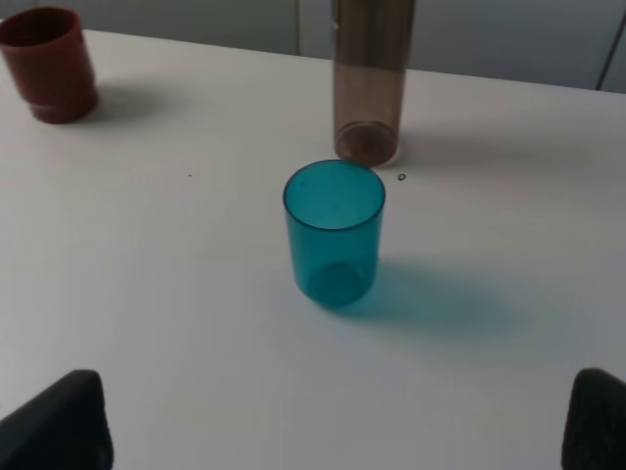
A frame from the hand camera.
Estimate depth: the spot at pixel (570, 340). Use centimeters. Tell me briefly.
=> 43 cm.
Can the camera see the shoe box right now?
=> No.
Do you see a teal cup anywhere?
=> Yes.
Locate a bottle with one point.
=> (371, 82)
